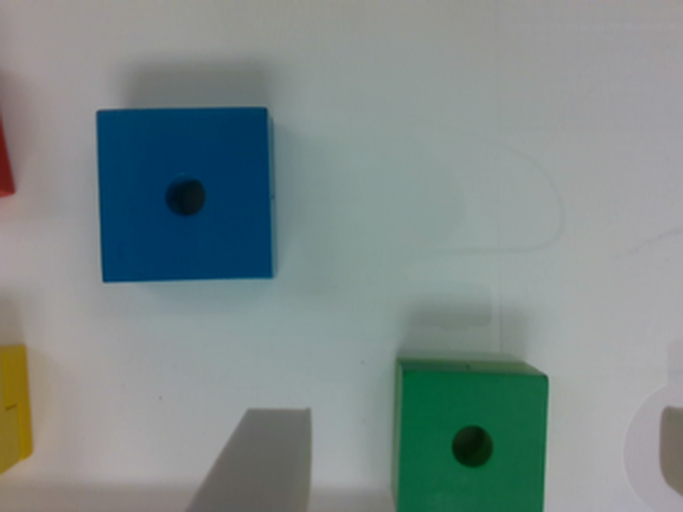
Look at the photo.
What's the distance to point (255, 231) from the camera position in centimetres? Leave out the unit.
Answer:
26.5
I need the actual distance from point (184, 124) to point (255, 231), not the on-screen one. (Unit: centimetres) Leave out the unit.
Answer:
5.1
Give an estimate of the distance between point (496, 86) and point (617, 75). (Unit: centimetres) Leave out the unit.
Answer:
5.4
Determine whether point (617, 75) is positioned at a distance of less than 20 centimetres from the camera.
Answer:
no
